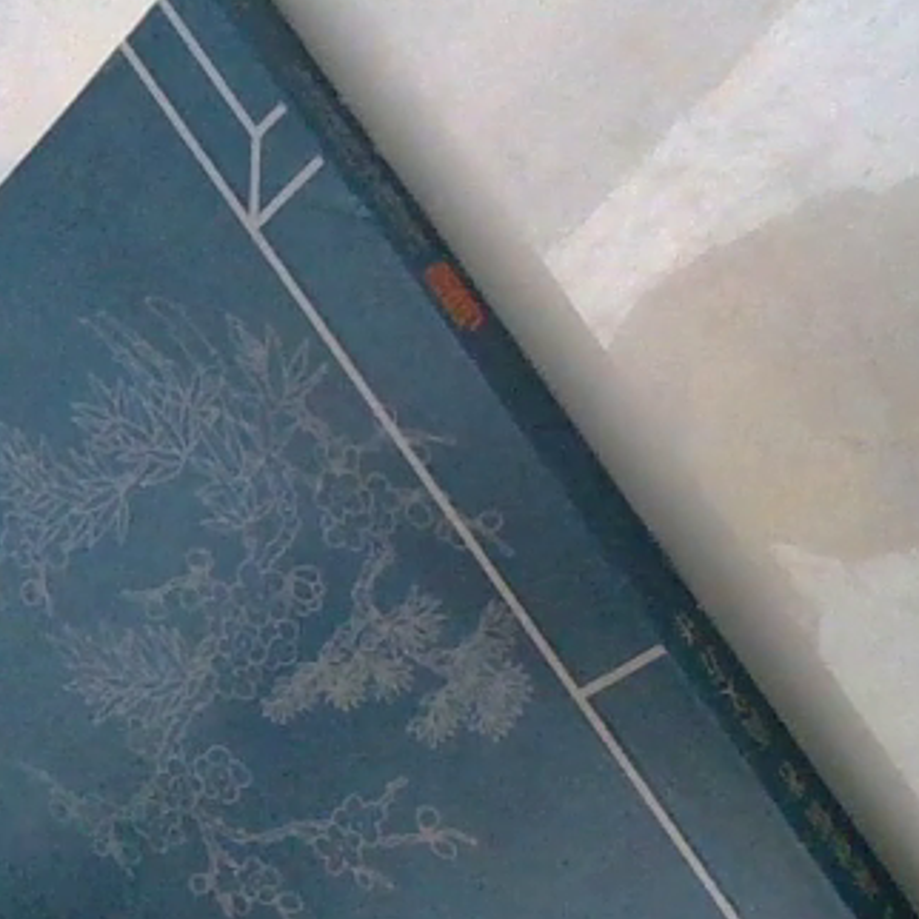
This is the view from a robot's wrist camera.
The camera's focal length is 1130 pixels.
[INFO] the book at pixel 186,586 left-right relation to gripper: Left.
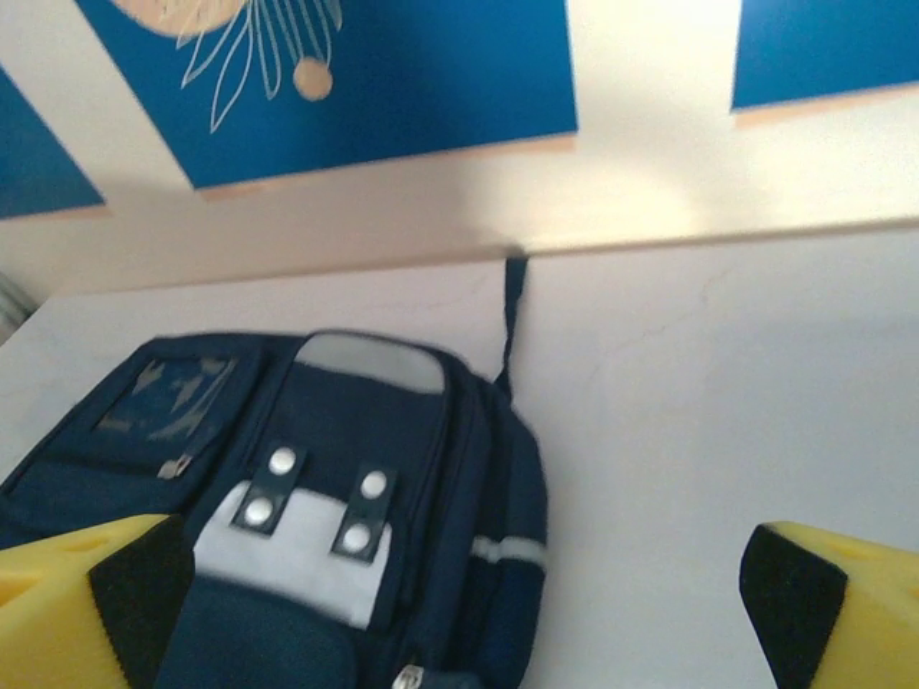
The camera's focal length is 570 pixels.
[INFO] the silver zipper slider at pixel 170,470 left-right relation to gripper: Left.
